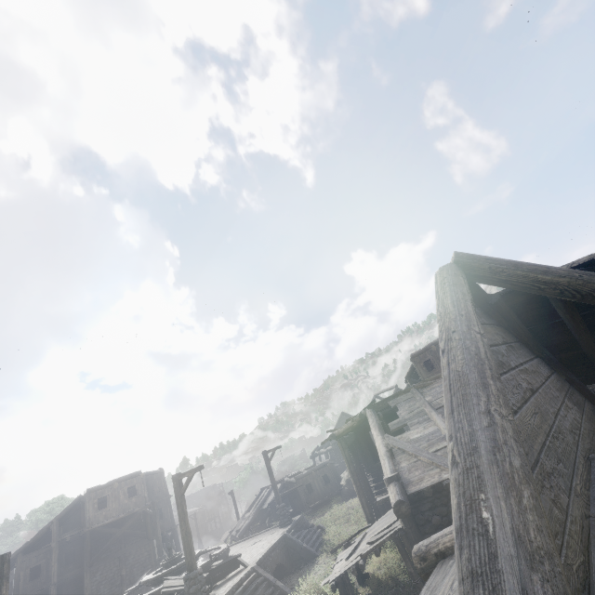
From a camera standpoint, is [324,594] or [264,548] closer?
[324,594]

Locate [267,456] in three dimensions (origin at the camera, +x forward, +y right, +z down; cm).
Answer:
(2205, -224, 1182)

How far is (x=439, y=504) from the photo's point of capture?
31.4 ft

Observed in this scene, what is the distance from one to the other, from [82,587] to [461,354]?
42.4 m

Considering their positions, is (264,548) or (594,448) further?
(264,548)

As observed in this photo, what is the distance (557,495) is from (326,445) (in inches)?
1805

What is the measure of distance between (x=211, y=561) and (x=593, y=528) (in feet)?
61.0

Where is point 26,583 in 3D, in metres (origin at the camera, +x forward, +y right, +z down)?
(25.03, -22.80, 24.05)

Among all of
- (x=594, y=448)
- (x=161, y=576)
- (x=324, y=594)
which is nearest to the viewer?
(x=594, y=448)

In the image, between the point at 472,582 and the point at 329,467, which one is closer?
the point at 472,582

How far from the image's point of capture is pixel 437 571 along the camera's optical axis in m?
4.02

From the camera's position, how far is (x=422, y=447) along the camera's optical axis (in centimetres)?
1103

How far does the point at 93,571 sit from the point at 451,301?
123 feet

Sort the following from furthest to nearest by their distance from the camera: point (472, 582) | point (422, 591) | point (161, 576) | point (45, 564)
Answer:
point (45, 564) → point (161, 576) → point (422, 591) → point (472, 582)

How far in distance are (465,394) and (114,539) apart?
36458 mm

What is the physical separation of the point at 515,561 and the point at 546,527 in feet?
1.06

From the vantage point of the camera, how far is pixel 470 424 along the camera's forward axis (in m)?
2.01

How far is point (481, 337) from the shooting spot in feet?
9.57

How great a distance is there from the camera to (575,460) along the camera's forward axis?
3268 millimetres

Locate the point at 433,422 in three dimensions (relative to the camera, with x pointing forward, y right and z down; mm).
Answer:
(12133, 5555, 5100)

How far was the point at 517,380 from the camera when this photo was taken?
3.78 m

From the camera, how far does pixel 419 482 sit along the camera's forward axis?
9.64 m

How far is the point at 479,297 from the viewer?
16.6 ft
